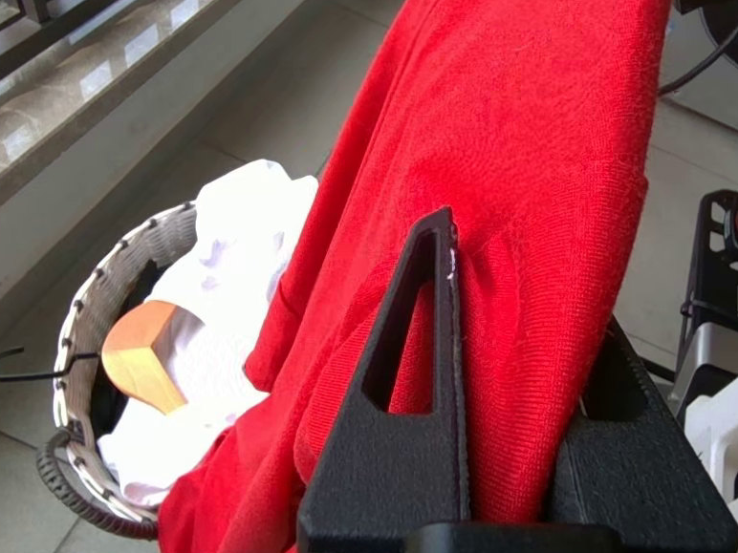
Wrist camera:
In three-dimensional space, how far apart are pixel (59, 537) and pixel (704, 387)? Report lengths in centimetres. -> About 81.7 cm.
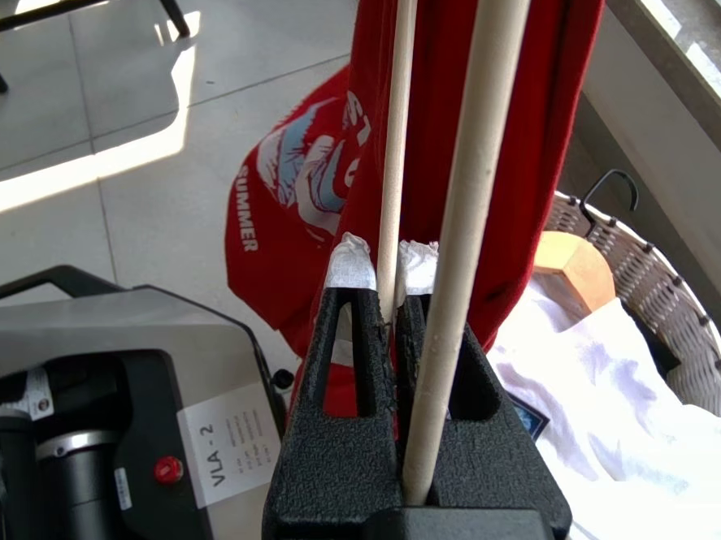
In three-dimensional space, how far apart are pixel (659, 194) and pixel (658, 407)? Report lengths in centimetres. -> About 49.5 cm.
